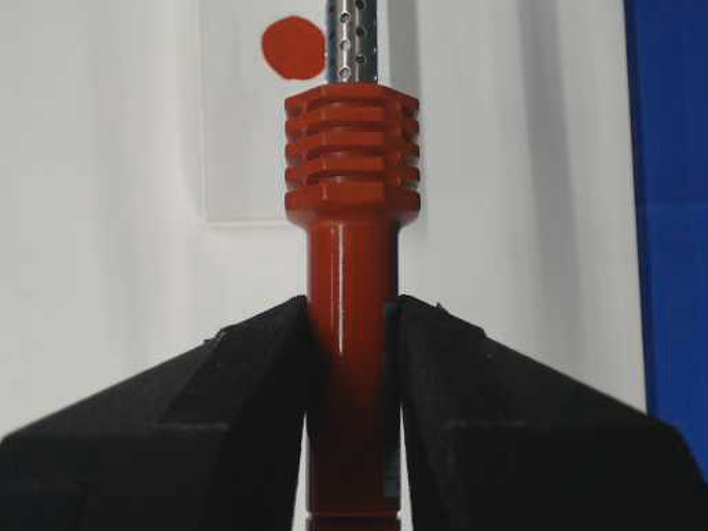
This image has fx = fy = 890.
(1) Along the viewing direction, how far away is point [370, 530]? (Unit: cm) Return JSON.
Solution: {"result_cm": 14.9}
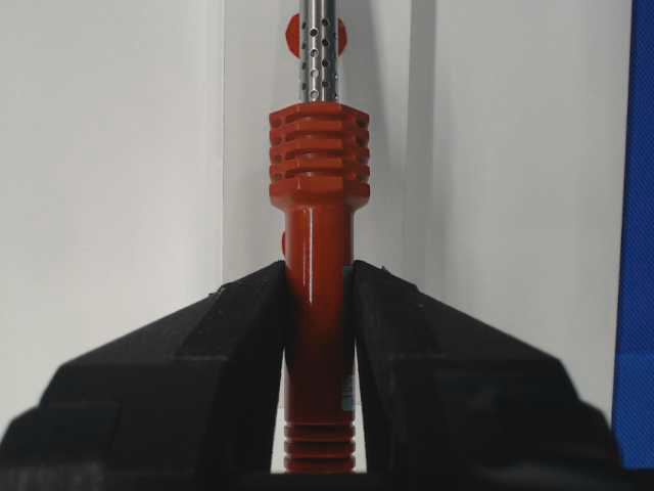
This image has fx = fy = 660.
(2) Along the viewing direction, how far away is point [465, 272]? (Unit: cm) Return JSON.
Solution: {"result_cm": 22.8}
